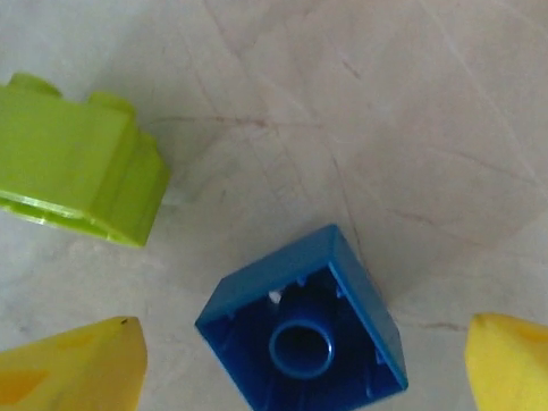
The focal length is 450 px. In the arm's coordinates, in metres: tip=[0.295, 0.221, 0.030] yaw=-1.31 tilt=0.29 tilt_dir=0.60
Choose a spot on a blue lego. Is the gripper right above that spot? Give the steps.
Blue lego: at (297, 325)
Where the gripper would land: (303, 338)
Offset right in the picture: about 0.000 m
Offset up in the picture: about 0.006 m
Picture right, in the arm's axes = (cos(yaw), sin(yaw)) = (cos(-1.31), sin(-1.31)) = (0.258, -0.966)
Picture up, in the arm's axes = (-sin(yaw), cos(yaw)) = (0.966, 0.258)
Move = offset right * picture right + offset up * picture up = 0.000 * (0.258, -0.966) + 0.006 * (0.966, 0.258) = (0.006, 0.002) m
Goal = tip + move = (0.295, 0.221) + (0.006, 0.002) = (0.301, 0.223) m
Length of the move = sqrt(0.006^2 + 0.002^2) = 0.006 m
Lined up (within 0.02 m)? 0.006 < 0.02, so yes
